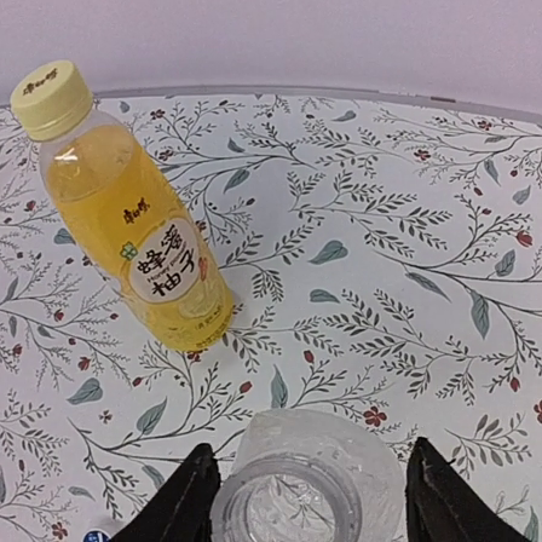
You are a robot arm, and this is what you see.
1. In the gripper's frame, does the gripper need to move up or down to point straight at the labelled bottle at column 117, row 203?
up
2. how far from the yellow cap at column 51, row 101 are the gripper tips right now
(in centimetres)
14.2 cm
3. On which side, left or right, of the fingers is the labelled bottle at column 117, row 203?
left
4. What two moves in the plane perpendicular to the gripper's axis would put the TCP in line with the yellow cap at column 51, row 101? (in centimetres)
9.1 cm left / 8.3 cm up
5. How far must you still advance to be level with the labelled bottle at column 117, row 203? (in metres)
0.095 m
